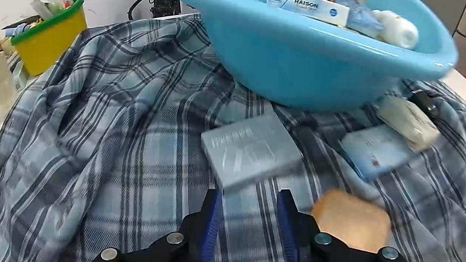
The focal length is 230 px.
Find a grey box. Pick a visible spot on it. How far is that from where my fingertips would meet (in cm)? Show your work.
Where the fingertips would meet: at (248, 196), depth ~ 13.1 cm
Grey box: at (253, 148), depth ~ 16.4 cm
Ahead = object depth - fingertip depth = 16.4 - 13.1 = 3.3 cm
Right of the fingertips ~ 0.4 cm
Down from the fingertips ~ -2.7 cm
Straight-line distance = sqrt(ahead**2 + right**2 + down**2) = sqrt(3.3**2 + 0.4**2 + (-2.7)**2) = 4.3 cm
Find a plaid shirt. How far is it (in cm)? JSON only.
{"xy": [97, 162], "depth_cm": 12.1}
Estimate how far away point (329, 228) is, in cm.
12.9
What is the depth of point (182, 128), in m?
0.18
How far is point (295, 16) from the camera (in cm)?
9.7
